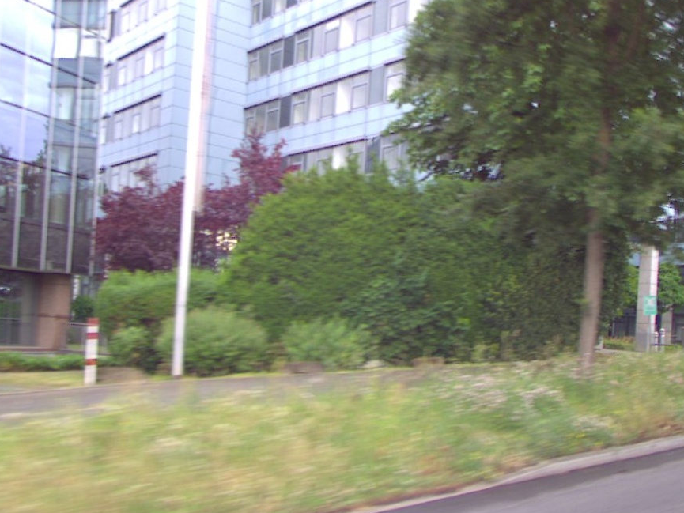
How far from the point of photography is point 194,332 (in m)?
14.5

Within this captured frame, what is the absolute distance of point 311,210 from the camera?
60.0ft

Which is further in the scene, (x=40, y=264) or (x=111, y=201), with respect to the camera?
(x=111, y=201)

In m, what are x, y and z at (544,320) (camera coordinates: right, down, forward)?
(5.33, 1.64, 20.98)

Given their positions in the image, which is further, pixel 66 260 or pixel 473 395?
pixel 66 260

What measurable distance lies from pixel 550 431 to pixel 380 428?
1748mm

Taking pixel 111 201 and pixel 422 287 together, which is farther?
pixel 111 201

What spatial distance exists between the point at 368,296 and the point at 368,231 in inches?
58.5

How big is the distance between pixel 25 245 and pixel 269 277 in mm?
13164

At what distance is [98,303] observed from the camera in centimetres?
2078

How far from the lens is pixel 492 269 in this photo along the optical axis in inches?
767

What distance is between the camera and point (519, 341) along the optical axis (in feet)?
67.0

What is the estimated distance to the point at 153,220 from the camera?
28041 mm

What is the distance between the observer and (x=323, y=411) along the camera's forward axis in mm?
8097

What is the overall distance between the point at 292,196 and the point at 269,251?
1400 mm

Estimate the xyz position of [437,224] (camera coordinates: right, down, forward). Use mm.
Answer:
(2241, -716, 18747)

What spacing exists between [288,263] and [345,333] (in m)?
2.09

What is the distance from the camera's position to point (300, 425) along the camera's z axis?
6.88m

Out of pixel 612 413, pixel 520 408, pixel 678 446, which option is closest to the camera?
pixel 520 408

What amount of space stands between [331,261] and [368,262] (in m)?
0.85

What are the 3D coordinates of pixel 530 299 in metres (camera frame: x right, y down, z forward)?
(4.80, 1.08, 20.30)

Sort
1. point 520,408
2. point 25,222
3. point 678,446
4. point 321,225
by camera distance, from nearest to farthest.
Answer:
point 520,408 < point 678,446 < point 321,225 < point 25,222

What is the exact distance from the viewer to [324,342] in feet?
53.7
